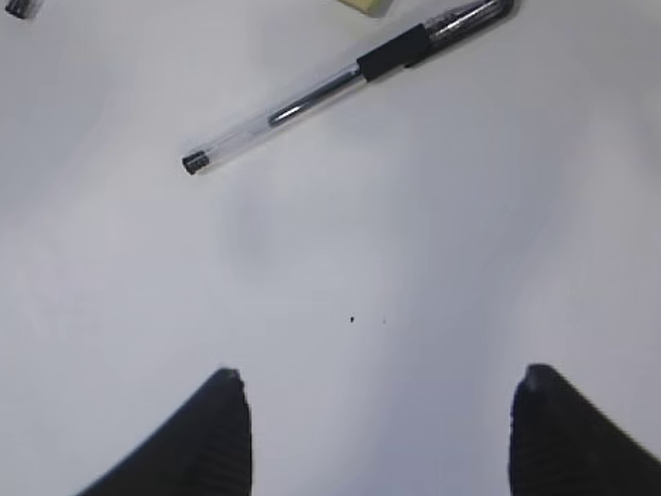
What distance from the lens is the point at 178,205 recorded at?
30.3 cm

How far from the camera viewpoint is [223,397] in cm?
10.4

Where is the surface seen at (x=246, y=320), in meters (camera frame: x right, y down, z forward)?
(-0.035, 0.031, 0.300)

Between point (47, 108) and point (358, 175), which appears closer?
point (358, 175)

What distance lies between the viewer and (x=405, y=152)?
0.282 meters

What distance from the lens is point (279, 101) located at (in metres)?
0.291

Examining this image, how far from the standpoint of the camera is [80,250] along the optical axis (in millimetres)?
314

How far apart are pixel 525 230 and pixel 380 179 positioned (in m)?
0.062

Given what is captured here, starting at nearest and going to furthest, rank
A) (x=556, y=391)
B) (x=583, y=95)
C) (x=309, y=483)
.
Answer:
1. (x=556, y=391)
2. (x=583, y=95)
3. (x=309, y=483)

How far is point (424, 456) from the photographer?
0.288 meters

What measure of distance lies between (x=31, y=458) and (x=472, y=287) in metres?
0.210

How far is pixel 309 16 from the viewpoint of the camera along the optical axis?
11.29 inches

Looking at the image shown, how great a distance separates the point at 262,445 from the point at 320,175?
118mm

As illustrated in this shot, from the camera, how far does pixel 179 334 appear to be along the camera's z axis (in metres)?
0.307

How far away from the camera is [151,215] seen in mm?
306

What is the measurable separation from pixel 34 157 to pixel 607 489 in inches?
11.55

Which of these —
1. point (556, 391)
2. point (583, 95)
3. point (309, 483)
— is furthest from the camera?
point (309, 483)

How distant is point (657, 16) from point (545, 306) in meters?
0.120

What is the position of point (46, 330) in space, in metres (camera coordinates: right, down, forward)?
(-0.124, 0.036, 0.319)

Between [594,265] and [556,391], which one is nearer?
[556,391]

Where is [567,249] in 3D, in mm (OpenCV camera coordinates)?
(94, 1, 272)

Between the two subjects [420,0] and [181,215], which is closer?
[420,0]

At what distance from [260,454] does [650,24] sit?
23.5 cm
